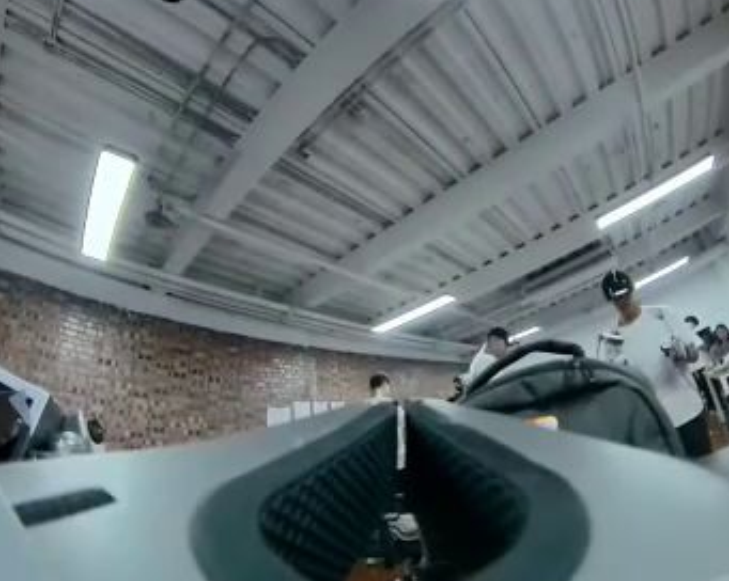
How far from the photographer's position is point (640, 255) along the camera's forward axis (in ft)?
12.221

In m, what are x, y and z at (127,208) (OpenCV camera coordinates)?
(-2.082, -0.641, 2.444)

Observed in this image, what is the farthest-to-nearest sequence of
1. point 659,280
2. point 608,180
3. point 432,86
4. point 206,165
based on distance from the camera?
point 659,280 → point 608,180 → point 206,165 → point 432,86

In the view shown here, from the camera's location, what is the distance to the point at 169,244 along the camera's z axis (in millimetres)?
2991

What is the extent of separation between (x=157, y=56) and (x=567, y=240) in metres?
4.201

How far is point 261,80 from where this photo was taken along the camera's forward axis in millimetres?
1631

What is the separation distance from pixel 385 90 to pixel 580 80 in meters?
1.428

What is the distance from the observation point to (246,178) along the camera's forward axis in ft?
6.303

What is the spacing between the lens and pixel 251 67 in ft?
5.072

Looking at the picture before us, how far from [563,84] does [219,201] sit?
8.503 ft

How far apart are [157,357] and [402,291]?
8.917 ft

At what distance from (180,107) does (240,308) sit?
92.00 inches

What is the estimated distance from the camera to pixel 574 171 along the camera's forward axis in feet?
8.368

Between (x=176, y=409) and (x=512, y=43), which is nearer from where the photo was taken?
(x=512, y=43)

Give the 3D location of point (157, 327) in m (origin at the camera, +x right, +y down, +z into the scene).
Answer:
(-2.126, 0.433, 3.098)

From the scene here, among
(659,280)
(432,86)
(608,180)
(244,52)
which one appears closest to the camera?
(244,52)

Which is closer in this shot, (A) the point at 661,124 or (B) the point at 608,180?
(A) the point at 661,124

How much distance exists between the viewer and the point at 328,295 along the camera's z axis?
368.1 centimetres

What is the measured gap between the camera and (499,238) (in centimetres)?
351.8

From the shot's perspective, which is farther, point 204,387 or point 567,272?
point 567,272

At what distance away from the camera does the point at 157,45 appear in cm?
132.6

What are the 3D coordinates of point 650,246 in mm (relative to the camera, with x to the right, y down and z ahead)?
(4139, -493, 3609)

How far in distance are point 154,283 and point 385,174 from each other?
8.095 feet
